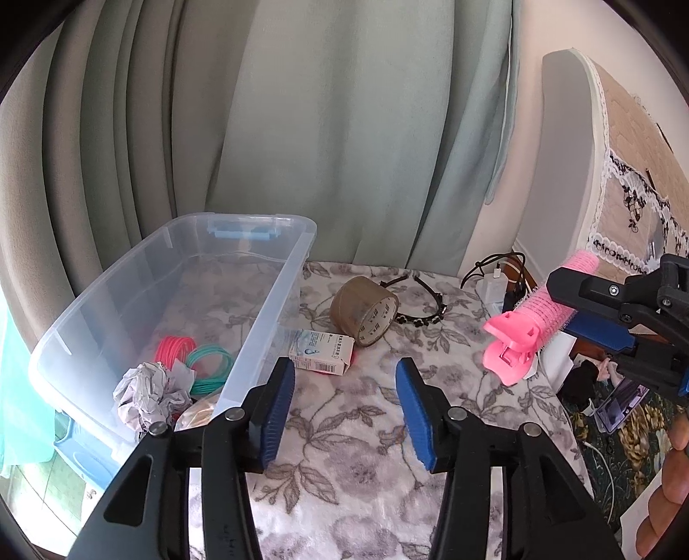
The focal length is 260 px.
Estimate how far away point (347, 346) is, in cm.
32.8
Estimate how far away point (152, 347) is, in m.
0.313
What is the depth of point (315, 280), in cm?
49.7
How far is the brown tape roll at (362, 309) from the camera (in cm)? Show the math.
True size ≈ 7.8 cm
Edge pixels: (344, 333), (380, 286)
Apparent size = √((380 − 344)² + (333 − 286)²) = 59 px
Depth = focal length × true size ÷ apparent size = 260 × 7.8 ÷ 59 = 34.4 cm
